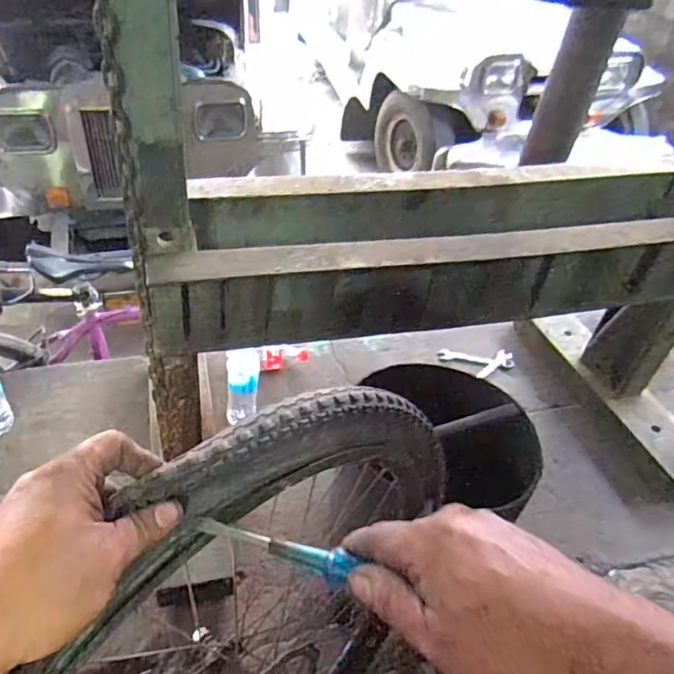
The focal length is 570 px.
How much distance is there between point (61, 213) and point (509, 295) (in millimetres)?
1984

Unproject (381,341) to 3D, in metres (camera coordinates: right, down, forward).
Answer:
(0.112, 0.012, 1.488)

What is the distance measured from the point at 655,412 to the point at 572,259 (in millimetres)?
630

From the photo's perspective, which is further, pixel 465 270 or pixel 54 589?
pixel 465 270

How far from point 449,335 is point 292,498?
67.4cm

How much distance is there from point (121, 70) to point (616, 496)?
1.15 meters

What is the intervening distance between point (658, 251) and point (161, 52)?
0.81 m

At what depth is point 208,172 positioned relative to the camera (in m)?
2.43

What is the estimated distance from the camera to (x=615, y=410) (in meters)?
1.29

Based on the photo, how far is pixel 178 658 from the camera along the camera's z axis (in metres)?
0.84

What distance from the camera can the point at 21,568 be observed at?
271 mm

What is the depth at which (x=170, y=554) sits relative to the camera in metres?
0.38

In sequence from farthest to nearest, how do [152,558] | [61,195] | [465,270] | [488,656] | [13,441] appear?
[61,195] > [13,441] > [465,270] > [152,558] > [488,656]

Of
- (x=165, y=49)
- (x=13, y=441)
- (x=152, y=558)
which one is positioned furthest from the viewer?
(x=13, y=441)

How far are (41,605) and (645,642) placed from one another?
285 millimetres

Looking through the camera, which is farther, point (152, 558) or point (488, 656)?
point (152, 558)

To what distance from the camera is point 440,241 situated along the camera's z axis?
845mm

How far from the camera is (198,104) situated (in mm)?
2253

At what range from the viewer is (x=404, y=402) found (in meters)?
0.56

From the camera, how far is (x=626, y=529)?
1.13m

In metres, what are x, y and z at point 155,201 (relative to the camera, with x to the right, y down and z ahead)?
(-0.222, -0.165, 0.677)

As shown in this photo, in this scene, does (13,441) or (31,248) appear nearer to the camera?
(13,441)

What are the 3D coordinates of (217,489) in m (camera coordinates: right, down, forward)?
(-0.082, 0.104, 0.382)
